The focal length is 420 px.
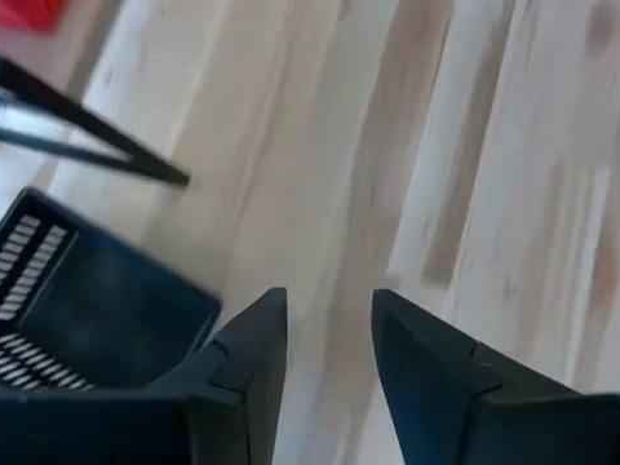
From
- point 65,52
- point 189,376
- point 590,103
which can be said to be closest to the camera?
point 189,376

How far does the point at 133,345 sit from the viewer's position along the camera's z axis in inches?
11.61

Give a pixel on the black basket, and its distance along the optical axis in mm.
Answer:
(76, 317), 301 mm

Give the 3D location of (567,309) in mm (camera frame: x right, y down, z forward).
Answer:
(176, 53, 289)

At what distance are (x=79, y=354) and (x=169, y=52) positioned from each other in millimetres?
247

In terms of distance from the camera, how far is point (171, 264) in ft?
1.010

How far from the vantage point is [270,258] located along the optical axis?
1.001ft

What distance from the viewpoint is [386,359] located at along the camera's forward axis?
0.306 feet

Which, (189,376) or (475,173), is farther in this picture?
(475,173)

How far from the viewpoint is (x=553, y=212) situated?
0.987 ft

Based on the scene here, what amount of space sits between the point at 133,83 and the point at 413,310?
330 millimetres

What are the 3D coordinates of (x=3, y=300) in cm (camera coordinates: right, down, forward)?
(-21.3, 4.7, 28.1)

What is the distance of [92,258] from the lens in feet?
1.011

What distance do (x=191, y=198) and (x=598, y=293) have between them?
0.297 m

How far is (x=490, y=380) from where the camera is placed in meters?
0.062

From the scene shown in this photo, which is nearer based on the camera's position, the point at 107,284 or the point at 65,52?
the point at 65,52

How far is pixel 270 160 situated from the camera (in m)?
0.320

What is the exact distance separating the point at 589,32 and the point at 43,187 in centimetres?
44.3
